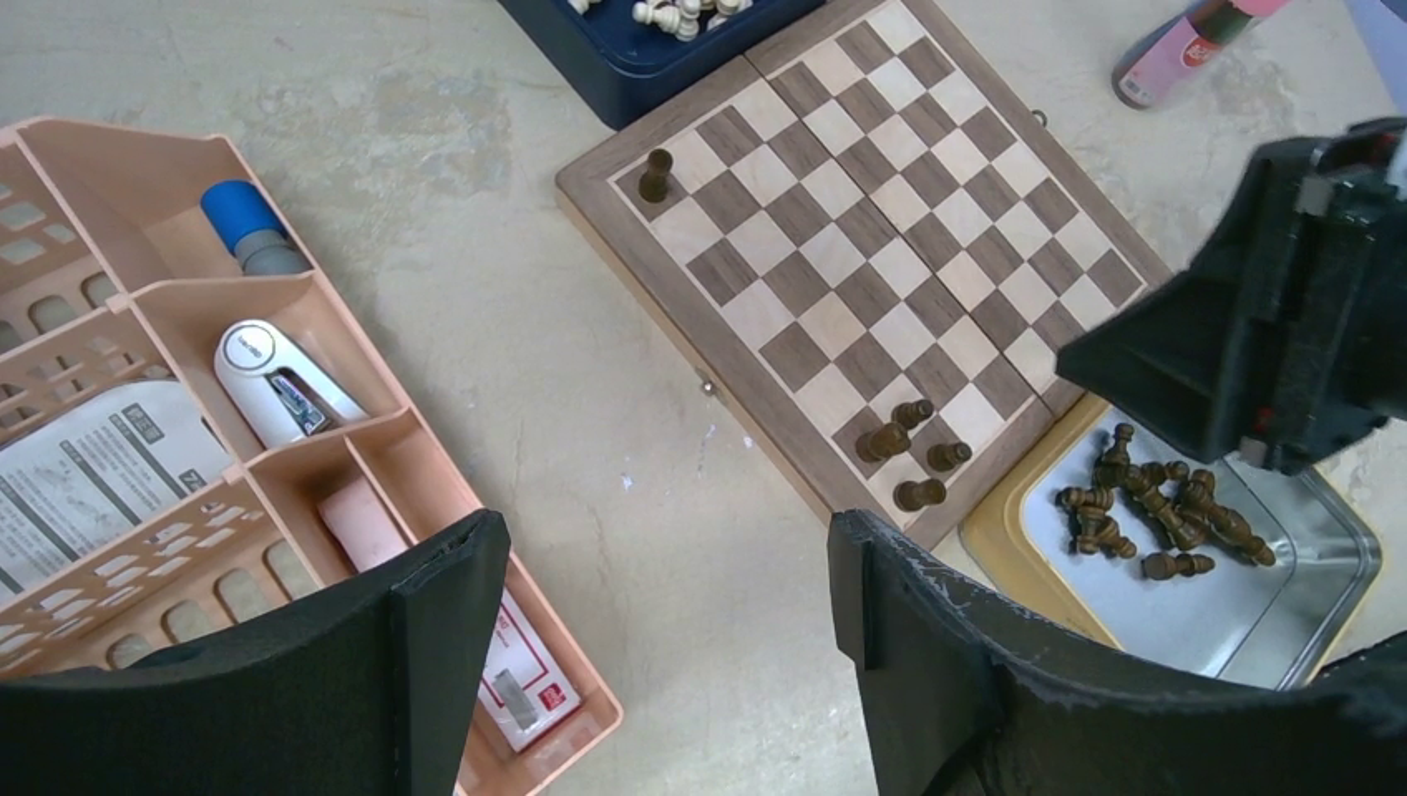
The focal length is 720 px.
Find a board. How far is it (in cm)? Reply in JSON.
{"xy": [881, 247], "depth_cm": 41.9}
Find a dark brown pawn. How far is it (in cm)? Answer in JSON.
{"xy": [661, 161], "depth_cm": 36.7}
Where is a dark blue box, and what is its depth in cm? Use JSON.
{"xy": [623, 62], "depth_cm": 37.7}
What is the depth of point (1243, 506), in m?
0.46
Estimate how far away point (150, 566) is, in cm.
28.9
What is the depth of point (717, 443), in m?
0.40
